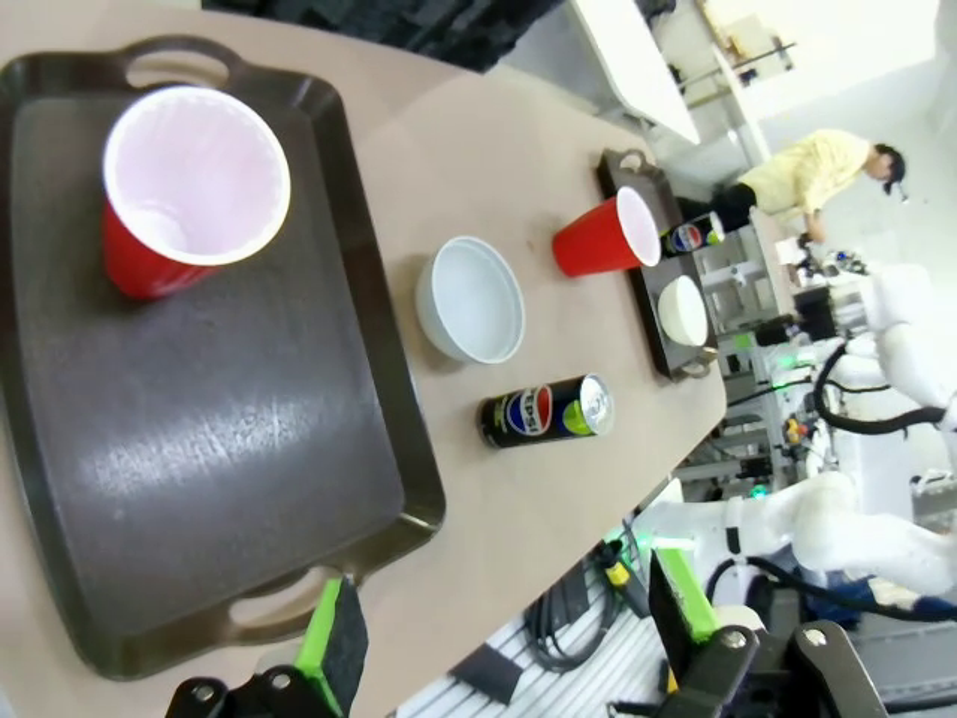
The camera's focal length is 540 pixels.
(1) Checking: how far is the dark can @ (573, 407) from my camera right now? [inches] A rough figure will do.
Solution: 17in
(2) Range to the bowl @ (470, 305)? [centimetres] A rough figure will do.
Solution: 49cm
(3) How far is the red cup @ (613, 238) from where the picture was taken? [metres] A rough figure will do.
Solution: 0.59m
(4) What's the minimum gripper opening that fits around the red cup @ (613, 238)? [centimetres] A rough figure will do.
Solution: 8cm
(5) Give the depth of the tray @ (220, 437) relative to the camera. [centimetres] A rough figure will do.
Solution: 33cm
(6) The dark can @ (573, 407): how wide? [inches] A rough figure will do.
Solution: 2in
